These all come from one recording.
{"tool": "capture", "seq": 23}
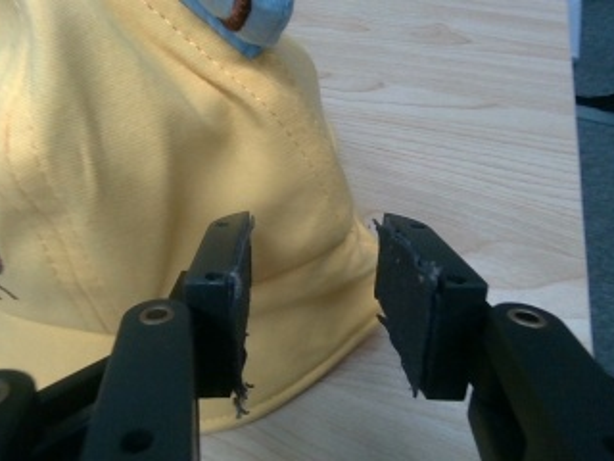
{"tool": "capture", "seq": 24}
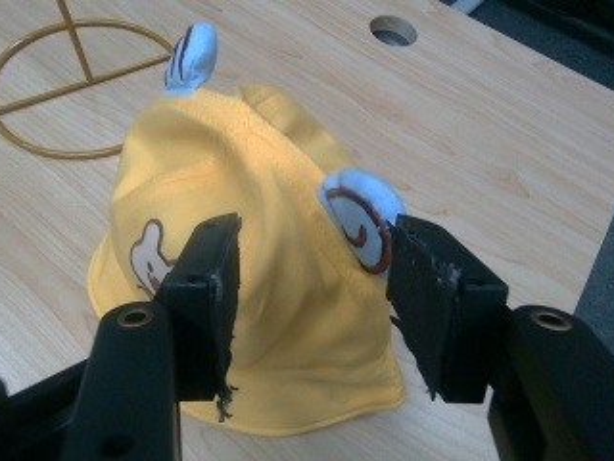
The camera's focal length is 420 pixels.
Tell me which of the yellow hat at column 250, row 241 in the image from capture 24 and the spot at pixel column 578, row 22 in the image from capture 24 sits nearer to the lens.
the yellow hat at column 250, row 241 in the image from capture 24
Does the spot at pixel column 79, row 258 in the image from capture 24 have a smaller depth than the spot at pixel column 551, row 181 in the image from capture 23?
no
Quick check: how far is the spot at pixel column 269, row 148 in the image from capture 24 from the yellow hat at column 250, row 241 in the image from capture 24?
37 mm
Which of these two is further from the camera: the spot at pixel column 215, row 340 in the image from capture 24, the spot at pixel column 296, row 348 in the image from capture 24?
the spot at pixel column 296, row 348 in the image from capture 24
